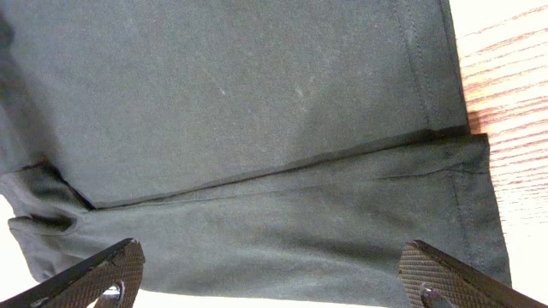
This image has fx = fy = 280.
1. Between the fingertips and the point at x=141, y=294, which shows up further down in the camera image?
the point at x=141, y=294
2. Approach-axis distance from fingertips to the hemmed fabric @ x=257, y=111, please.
12.0 centimetres
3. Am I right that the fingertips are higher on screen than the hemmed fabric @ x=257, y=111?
no
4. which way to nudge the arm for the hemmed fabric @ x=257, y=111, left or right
left
